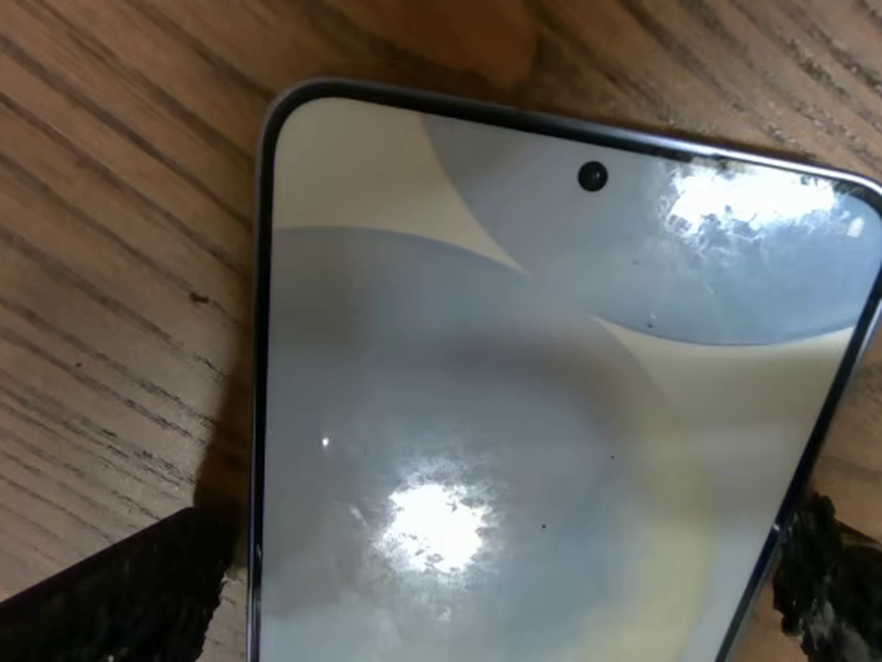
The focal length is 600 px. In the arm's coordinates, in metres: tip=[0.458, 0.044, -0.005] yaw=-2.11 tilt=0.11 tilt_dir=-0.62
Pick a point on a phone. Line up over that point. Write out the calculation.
Phone: at (570, 300)
Where the gripper would land: (506, 543)
Gap right in the image ≈ 0.008 m
Gap up in the image ≈ 0.041 m
Image right, in the arm's axes = (cos(yaw), sin(yaw)) = (cos(-2.11), sin(-2.11)) = (-0.513, -0.858)
Image up, in the arm's axes = (-sin(yaw), cos(yaw)) = (0.858, -0.513)
Move = gap right × image right + gap up × image up = 0.008 × (-0.513, -0.858) + 0.041 × (0.858, -0.513) = (0.031, -0.028) m
New position = tip + move = (0.458, 0.044) + (0.031, -0.028) = (0.489, 0.016) m
Distance to move = √(0.031² + (-0.028)²) = 0.042 m
Already lined up (within 0.02 m)? 0.042 ≥ 0.02, so no
